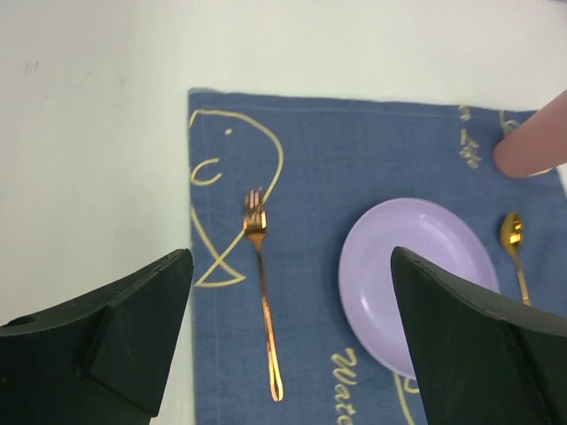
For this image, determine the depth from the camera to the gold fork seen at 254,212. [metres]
0.381 meters
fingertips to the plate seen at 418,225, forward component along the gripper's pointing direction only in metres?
0.180 meters
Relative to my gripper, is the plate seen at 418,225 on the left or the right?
Right
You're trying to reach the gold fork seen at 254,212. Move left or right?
Left
